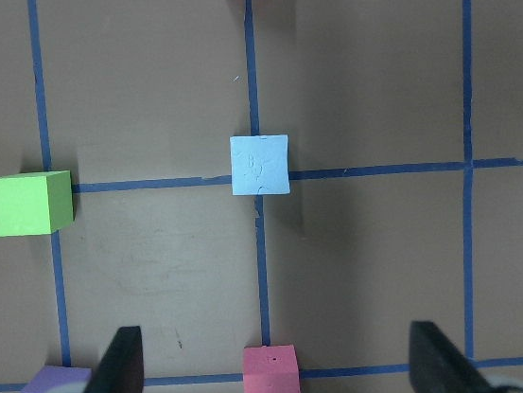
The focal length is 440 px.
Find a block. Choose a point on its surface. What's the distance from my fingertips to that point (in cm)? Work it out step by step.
Where the fingertips would meet: pixel (272, 333), depth ~ 16.0 cm
Block: pixel (31, 203), depth ~ 44.7 cm
Ahead = object depth - fingertip depth = 44.7 - 16.0 = 28.7 cm
Right of the fingertips ~ -22.4 cm
Down from the fingertips ~ -3.0 cm
Total distance = sqrt(ahead**2 + right**2 + down**2) = sqrt(28.7**2 + (-22.4)**2 + (-3.0)**2) = 36.5 cm
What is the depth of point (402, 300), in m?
0.513
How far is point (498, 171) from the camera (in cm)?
49.8
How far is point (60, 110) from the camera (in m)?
0.498
